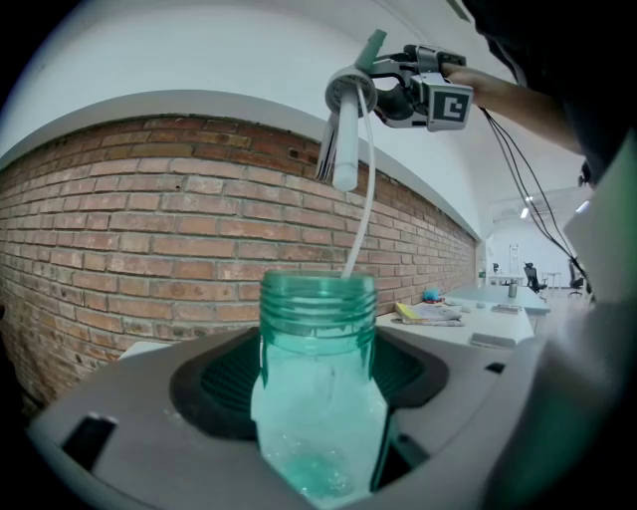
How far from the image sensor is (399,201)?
0.74m

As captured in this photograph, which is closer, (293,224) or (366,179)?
(293,224)

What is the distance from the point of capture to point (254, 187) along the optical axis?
412mm

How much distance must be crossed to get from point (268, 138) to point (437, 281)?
1337 mm

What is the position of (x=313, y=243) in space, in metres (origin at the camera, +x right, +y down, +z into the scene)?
(-0.013, -0.039, 0.493)

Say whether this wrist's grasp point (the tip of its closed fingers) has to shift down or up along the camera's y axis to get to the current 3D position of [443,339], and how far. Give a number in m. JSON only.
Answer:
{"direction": "down", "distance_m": 0.218}

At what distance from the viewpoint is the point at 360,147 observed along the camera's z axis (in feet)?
1.58

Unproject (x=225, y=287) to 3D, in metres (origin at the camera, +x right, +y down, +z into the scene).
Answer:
(-0.248, 0.087, 0.367)

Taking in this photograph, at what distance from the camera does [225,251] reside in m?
0.37

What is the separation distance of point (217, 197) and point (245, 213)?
93 mm

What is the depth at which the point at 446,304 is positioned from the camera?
2.342 feet

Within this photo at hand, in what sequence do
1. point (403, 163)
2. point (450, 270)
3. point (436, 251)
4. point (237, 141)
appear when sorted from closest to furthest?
point (237, 141) < point (403, 163) < point (436, 251) < point (450, 270)

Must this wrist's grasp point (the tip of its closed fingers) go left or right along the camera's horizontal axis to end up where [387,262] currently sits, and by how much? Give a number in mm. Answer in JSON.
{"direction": "right", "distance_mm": 321}

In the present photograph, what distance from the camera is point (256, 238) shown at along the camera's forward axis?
1.357 feet

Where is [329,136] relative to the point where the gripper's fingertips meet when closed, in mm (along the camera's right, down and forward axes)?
(14, -251, 103)

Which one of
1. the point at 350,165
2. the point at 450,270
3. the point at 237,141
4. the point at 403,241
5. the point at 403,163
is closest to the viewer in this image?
the point at 350,165

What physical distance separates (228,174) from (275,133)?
233 millimetres

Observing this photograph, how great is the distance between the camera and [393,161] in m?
0.53

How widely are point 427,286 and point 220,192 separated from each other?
1.19 meters

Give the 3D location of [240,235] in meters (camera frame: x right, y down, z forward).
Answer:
(-0.213, -0.055, 0.391)

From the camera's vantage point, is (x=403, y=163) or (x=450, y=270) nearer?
(x=403, y=163)

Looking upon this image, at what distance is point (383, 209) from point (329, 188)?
1.000 ft

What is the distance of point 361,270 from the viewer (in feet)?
1.92

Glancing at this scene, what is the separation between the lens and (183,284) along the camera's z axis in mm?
316

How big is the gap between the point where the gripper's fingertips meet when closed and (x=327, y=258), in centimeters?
41.0

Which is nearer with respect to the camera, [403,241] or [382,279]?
[382,279]

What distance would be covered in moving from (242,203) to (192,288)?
0.27 metres
